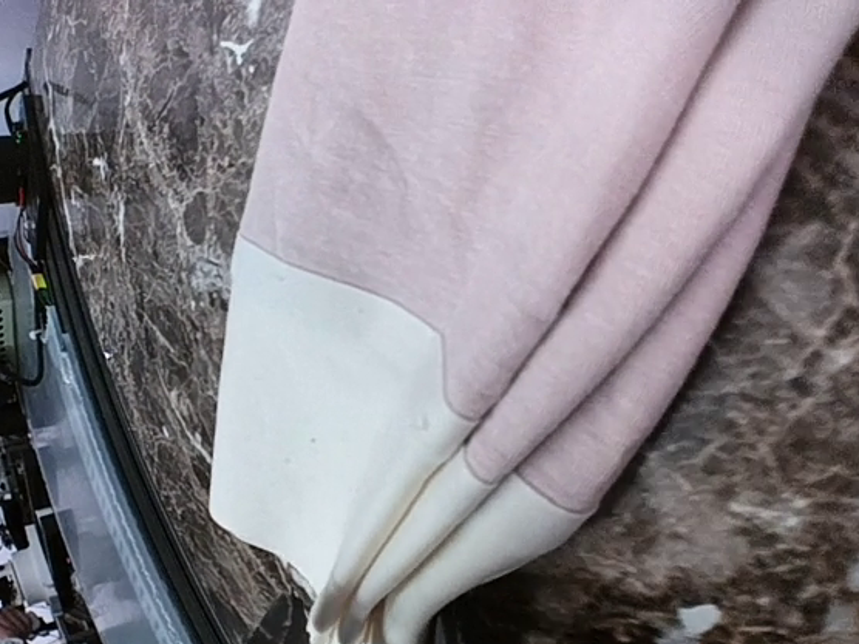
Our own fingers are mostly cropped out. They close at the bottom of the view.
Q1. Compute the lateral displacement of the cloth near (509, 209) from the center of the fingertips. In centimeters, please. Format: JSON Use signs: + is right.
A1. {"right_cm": 1.7}

